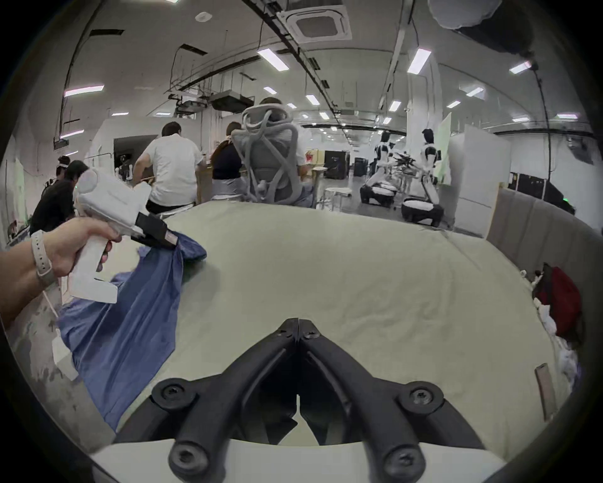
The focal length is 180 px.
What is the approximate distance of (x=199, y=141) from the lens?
19.447ft

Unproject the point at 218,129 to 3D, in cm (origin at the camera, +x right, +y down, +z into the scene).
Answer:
(-347.0, -468.7, 599.3)

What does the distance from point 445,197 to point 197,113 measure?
8.752 meters

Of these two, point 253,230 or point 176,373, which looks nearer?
point 176,373

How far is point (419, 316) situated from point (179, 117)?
8394 millimetres

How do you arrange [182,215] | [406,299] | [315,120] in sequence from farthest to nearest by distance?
[315,120]
[182,215]
[406,299]

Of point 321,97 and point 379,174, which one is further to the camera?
point 321,97

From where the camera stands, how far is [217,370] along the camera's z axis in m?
0.205

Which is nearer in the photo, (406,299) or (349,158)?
(406,299)

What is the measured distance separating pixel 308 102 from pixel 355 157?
3.061 m

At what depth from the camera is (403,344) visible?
0.831 feet

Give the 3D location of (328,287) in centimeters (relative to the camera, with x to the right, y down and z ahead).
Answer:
(6.1, 10.6, 40.3)

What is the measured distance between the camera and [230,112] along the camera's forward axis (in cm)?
569.6

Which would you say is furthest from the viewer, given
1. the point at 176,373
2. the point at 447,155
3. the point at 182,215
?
the point at 447,155

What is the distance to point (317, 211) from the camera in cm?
100.1

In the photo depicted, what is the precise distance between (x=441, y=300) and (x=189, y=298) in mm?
600

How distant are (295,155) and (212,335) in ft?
3.594

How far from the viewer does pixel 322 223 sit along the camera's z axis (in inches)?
32.04

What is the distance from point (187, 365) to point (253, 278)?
25.8 centimetres

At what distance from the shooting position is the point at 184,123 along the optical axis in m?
5.065

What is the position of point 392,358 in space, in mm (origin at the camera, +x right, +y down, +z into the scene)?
(150, 192, 231)

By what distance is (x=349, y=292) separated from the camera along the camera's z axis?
1.277ft

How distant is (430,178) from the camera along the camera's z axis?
87.01 inches
